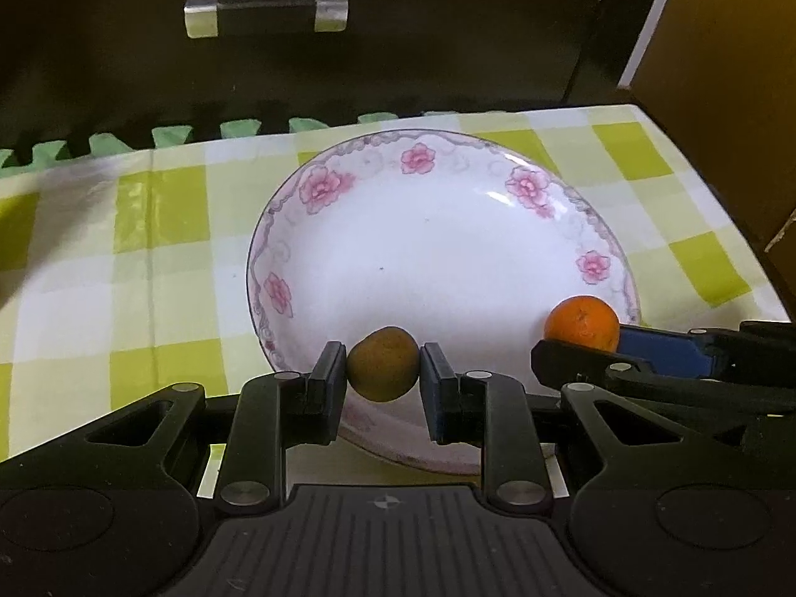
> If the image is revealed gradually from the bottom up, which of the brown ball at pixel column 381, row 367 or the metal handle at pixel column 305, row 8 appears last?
the metal handle
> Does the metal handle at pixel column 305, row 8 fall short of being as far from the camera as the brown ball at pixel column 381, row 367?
no
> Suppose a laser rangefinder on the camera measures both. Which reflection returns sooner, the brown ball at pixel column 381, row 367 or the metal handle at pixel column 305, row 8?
the brown ball
